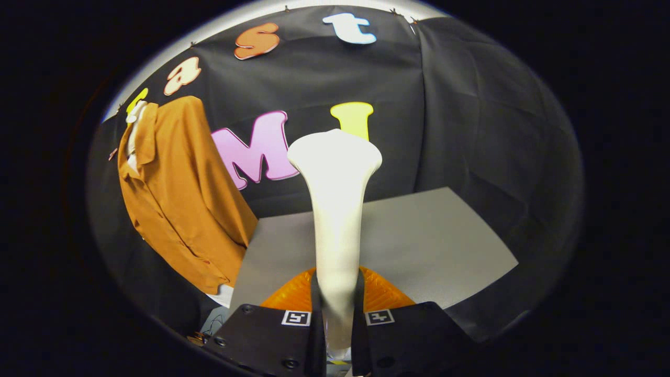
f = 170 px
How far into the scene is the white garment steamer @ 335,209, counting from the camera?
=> Looks like 12 centimeters.
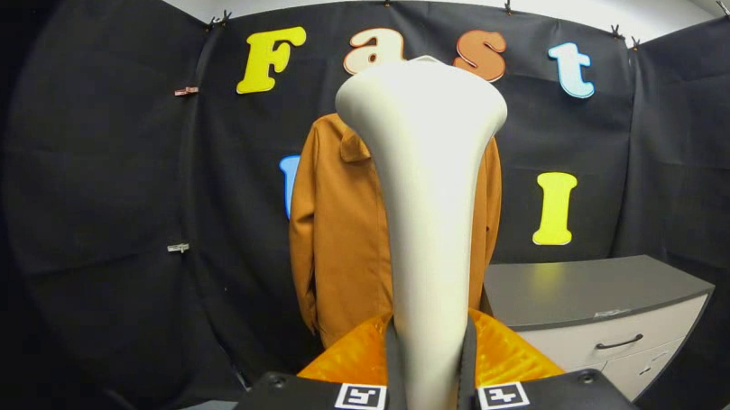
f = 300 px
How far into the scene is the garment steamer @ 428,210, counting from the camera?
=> Looks like 11 centimeters.
